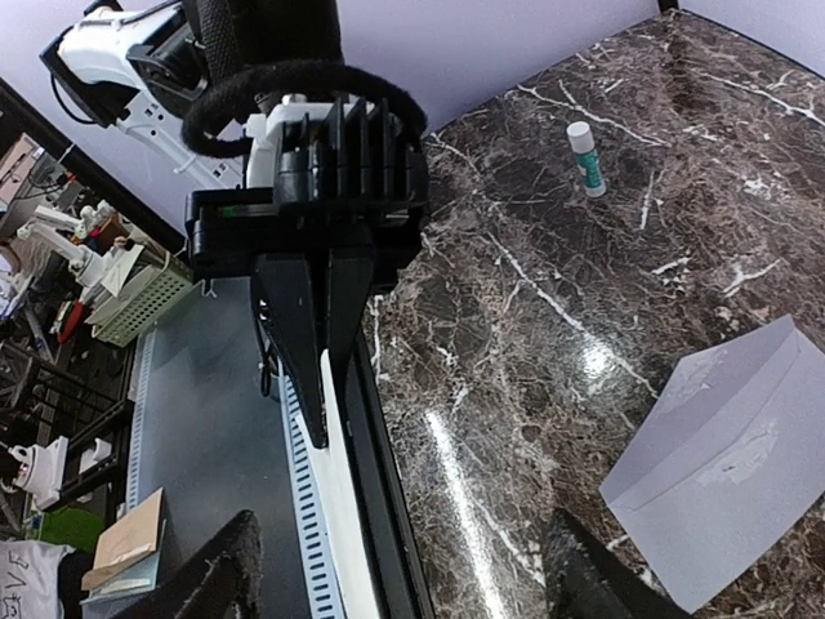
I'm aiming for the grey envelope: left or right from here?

Going by the photo, right.

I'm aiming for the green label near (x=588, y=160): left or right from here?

Going by the photo, right.

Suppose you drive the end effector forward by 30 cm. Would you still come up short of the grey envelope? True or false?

false

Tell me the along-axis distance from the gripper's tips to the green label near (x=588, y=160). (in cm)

36.6 cm along the approach axis.

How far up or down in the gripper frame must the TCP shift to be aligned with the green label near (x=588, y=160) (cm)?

That's 5.1 cm up, gripper frame.

